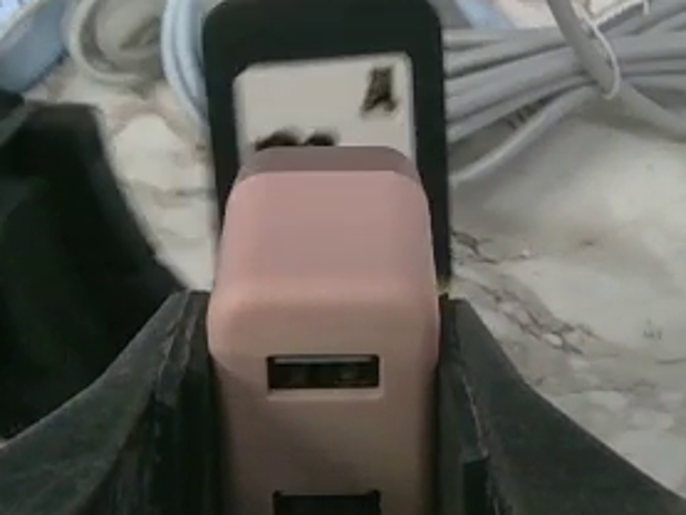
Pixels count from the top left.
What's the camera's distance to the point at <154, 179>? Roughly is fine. 49 centimeters
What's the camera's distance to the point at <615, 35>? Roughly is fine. 42 centimeters
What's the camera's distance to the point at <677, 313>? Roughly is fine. 40 centimeters
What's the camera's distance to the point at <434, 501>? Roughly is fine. 13 centimeters
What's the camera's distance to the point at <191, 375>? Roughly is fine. 11 centimeters
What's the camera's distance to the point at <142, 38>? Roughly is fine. 46 centimeters
